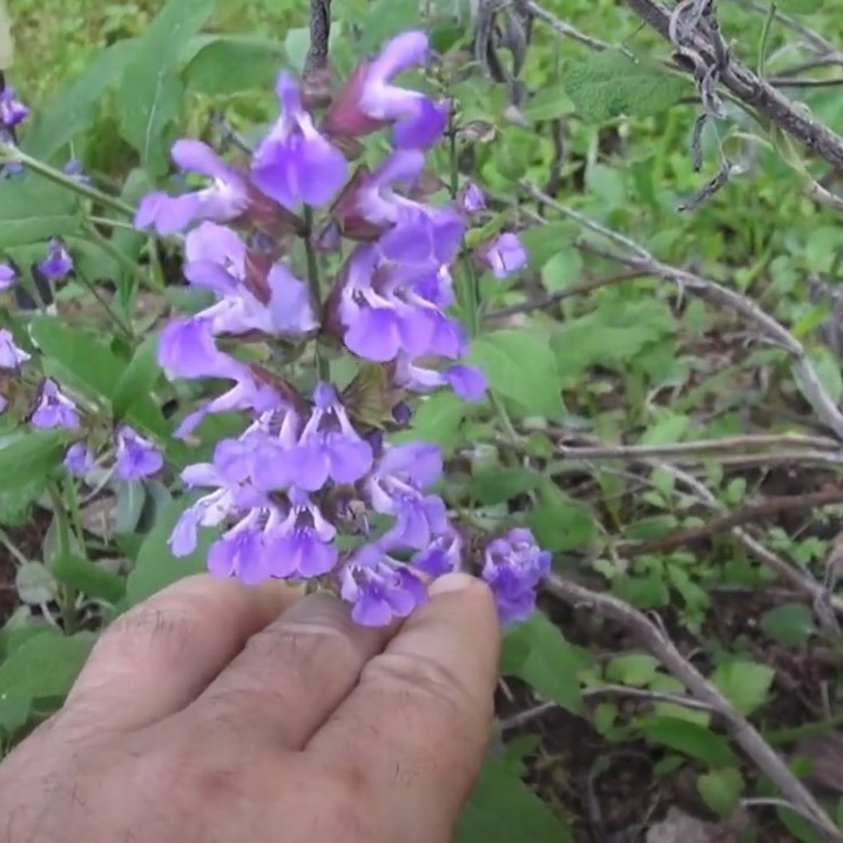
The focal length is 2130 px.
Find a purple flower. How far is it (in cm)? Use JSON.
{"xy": [296, 155], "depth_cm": 50.1}
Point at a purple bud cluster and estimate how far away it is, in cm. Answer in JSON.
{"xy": [358, 318], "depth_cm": 52.6}
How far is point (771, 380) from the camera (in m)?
1.052
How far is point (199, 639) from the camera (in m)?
0.617
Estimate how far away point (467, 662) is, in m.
0.606
